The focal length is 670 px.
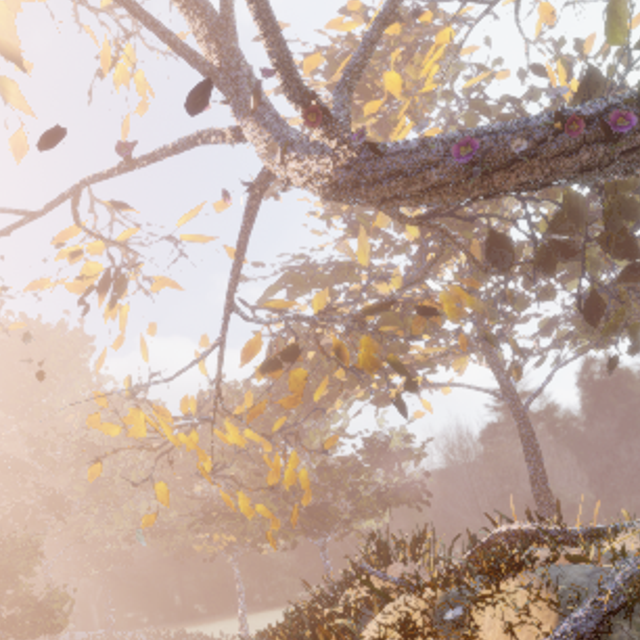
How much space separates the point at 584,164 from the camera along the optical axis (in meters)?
9.08

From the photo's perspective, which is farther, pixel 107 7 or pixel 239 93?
pixel 107 7

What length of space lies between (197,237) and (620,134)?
36.3 ft

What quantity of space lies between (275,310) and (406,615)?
885 cm

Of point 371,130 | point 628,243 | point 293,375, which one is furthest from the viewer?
point 371,130

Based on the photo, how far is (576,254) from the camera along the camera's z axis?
52.4 ft

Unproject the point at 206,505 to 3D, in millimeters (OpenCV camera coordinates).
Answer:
(-8485, 13684, 46870)

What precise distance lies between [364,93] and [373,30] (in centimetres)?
2524

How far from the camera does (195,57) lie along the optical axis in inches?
508

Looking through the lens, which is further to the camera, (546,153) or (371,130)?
(371,130)

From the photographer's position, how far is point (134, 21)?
21179 mm

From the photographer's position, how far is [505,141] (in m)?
9.14

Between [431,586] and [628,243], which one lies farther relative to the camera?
[628,243]

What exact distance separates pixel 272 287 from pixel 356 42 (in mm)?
13101

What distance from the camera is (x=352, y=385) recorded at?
32.0 metres

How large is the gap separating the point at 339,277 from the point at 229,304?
17.1 metres

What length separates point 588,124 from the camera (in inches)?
355

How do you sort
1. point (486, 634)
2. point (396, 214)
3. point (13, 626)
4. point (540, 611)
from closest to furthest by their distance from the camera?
point (540, 611)
point (486, 634)
point (396, 214)
point (13, 626)

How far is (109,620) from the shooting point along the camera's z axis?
67.2 metres

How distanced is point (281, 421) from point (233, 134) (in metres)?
9.46

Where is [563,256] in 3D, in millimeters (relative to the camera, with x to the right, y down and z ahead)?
(5246, -1244, 15948)

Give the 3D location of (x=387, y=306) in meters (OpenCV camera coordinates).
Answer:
(1.58, -0.20, 17.35)

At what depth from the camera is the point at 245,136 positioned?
12.4 meters
